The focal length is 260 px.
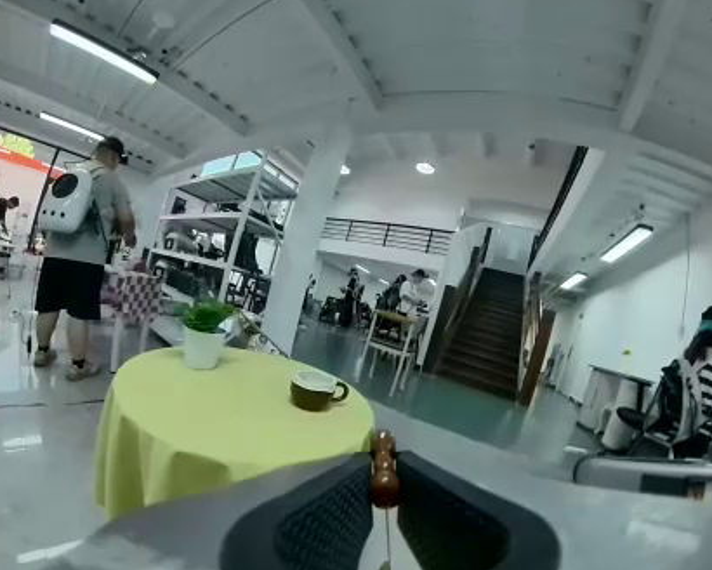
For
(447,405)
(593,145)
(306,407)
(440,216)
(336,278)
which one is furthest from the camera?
(336,278)

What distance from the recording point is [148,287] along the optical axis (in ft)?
6.396

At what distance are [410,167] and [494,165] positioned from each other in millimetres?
2217

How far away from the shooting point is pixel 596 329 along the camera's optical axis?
3.198 m

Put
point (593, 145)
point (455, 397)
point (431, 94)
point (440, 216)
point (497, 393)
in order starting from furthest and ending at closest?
point (440, 216) > point (497, 393) > point (455, 397) > point (431, 94) > point (593, 145)

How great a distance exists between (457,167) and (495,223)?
1779 mm

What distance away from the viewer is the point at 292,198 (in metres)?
2.616

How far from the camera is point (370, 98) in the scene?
1.999m

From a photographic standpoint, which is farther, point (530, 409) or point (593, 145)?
point (530, 409)

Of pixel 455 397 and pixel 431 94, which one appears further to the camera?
pixel 455 397

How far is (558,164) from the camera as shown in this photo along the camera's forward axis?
5.036 meters

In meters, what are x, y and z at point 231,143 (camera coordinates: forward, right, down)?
(3.341, -1.739, -2.008)

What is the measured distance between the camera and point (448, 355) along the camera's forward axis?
358.1 cm

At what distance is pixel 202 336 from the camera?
54.4 cm

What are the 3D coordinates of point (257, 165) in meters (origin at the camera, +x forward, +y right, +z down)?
(2.043, -0.809, -0.990)

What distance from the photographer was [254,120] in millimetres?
2991

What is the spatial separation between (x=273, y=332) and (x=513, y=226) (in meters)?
6.130

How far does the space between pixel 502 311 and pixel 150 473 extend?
5.042m

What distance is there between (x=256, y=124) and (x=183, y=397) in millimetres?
3642

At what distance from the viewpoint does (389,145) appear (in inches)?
258.27

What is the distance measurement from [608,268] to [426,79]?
4052 mm

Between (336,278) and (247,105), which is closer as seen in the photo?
(247,105)

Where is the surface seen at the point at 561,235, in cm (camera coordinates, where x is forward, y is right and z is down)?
(292.9, 272.8, -73.1)
